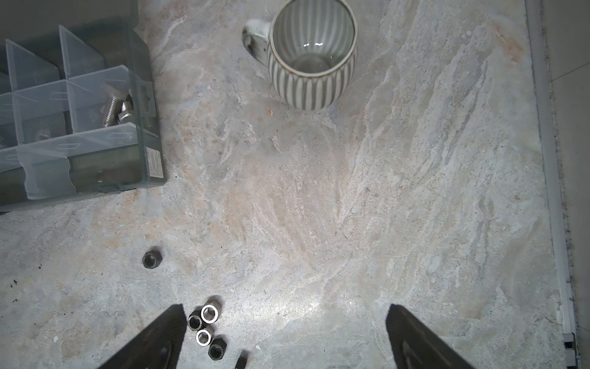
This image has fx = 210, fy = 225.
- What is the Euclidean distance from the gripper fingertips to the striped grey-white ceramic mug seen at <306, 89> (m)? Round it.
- About 0.20 m
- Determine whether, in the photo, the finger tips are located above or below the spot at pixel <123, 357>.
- Above
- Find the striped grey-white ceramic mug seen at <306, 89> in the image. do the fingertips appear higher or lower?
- Lower
